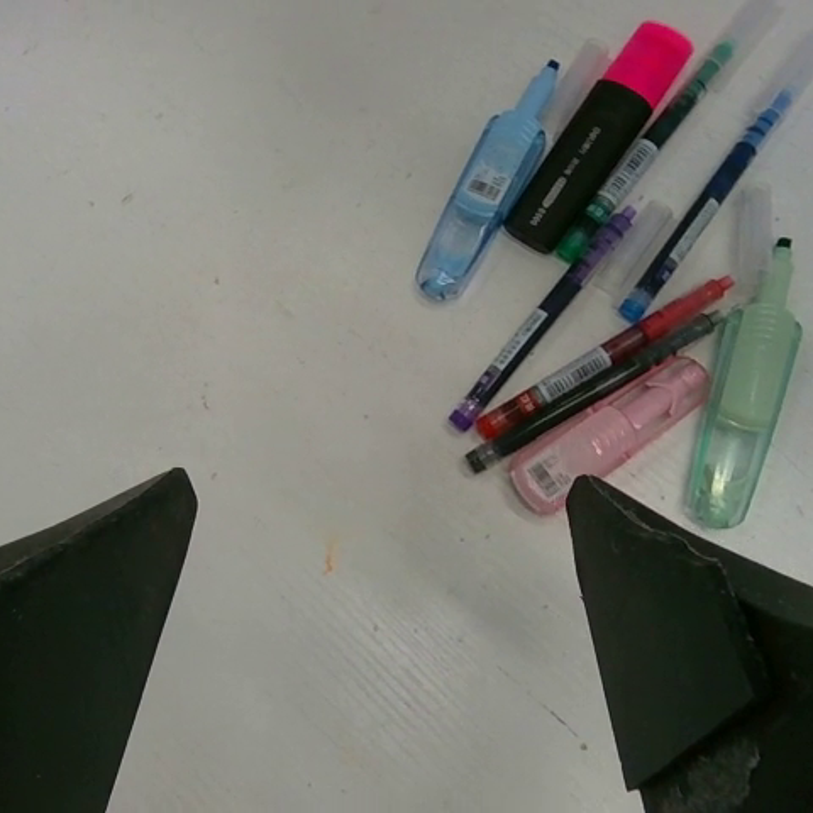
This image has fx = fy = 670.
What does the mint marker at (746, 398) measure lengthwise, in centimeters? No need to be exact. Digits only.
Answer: 12
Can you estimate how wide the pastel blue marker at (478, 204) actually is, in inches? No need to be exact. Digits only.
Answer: 1
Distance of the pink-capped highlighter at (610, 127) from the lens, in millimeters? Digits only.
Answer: 269
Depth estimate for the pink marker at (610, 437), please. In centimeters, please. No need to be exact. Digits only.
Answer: 25
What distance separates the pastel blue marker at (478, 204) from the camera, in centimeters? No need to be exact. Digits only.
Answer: 28
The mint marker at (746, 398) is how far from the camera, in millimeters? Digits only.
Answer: 245
